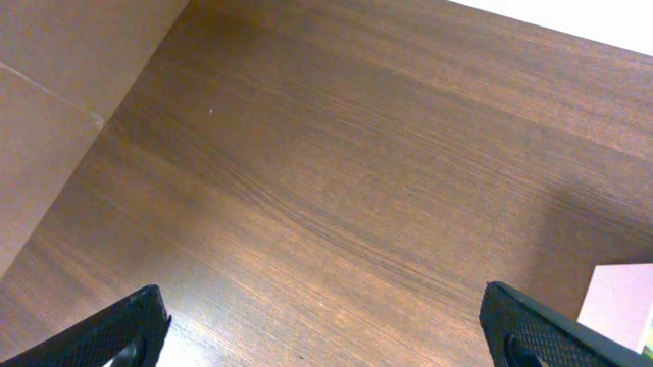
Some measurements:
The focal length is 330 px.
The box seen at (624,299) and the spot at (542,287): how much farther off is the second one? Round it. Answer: 3 in.
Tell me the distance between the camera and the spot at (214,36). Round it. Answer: 23 in.
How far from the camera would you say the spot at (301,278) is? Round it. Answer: 17 in.
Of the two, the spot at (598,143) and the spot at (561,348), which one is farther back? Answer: The spot at (598,143).
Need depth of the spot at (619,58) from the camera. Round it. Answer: 18 in.
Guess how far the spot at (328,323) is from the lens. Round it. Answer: 17 in.
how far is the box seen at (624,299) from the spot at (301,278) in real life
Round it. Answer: 14 in.
